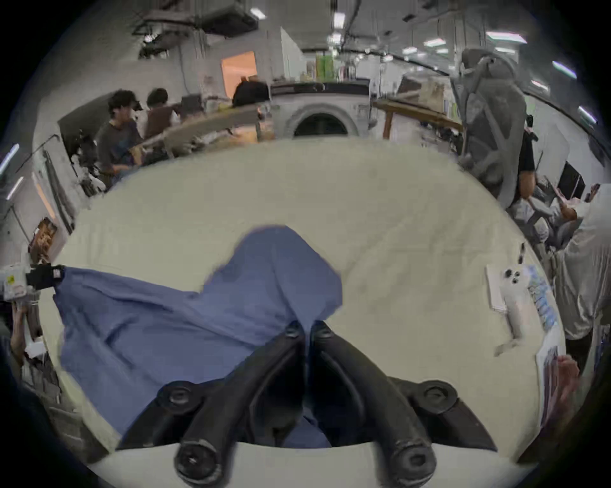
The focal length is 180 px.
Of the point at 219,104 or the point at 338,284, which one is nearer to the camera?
the point at 338,284

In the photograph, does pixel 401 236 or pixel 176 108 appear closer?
pixel 401 236

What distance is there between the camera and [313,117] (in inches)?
36.00

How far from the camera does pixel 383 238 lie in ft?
0.915

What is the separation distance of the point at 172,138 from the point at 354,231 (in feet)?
4.145

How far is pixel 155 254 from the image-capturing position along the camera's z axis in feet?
0.924

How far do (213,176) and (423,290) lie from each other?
2.000ft

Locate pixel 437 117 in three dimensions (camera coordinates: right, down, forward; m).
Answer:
(0.793, -0.763, 0.716)

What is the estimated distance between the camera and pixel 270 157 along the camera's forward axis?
1.883ft

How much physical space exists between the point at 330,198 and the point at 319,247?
139 millimetres

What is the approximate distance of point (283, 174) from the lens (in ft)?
1.501

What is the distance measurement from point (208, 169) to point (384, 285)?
64.9 cm

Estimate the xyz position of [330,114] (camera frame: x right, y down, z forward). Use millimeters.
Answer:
(149, -763, 878)

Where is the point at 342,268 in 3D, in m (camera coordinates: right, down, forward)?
(0.051, 0.034, 0.246)

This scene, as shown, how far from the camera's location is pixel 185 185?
19.17 inches

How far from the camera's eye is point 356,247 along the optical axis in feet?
0.889

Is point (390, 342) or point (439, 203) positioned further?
point (439, 203)

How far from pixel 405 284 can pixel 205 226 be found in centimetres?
36.6

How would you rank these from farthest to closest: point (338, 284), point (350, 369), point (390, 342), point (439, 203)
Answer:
point (439, 203), point (338, 284), point (390, 342), point (350, 369)

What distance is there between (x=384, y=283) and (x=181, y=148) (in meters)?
1.760

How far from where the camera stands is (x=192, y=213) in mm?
365

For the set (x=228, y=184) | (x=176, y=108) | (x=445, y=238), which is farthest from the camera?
(x=176, y=108)

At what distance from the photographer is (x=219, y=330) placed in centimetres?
17.4
